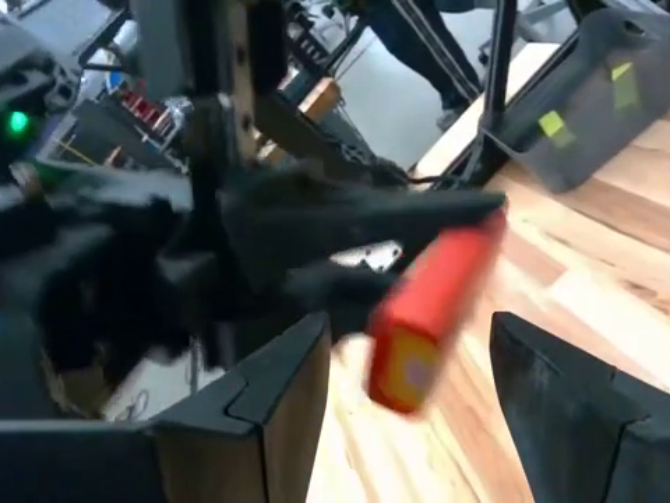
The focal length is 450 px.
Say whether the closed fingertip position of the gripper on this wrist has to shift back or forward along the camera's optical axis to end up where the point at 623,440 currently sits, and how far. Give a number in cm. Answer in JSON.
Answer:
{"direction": "back", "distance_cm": 5.2}

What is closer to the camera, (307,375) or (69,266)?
(307,375)

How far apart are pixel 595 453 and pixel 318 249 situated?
9.7cm

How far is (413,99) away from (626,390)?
2.492 meters

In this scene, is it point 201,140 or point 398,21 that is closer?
point 201,140

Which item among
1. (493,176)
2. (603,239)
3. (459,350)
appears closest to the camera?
(603,239)

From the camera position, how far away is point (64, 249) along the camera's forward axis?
0.135 metres

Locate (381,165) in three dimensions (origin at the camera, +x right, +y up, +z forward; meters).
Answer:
(0.061, 0.110, 0.580)

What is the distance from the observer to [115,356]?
0.140 m

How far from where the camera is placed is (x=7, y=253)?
0.439 feet

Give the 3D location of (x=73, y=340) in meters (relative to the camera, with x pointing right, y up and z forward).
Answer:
(-0.073, -0.025, 0.132)

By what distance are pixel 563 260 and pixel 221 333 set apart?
0.400 meters

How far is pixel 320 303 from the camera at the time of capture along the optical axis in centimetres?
15.7

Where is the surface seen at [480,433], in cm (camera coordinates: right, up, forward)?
(13.6, -16.9, 40.6)

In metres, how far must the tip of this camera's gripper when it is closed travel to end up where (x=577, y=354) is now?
0.039

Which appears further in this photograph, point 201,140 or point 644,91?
point 644,91

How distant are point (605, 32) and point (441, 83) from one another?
65.24 inches

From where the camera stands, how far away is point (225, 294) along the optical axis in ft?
0.494

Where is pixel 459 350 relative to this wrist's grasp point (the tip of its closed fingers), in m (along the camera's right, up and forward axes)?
(0.116, -0.087, 0.370)

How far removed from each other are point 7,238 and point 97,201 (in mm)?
25

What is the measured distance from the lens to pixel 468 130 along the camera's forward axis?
682mm

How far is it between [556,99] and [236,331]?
0.548m

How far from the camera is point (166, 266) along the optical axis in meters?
0.141

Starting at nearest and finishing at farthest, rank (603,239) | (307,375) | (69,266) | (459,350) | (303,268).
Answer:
1. (307,375)
2. (69,266)
3. (303,268)
4. (603,239)
5. (459,350)

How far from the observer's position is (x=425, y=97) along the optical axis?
2387 millimetres

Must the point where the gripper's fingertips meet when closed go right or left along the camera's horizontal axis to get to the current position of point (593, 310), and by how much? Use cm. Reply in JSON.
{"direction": "right", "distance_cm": 21.6}

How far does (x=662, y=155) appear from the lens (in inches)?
16.64
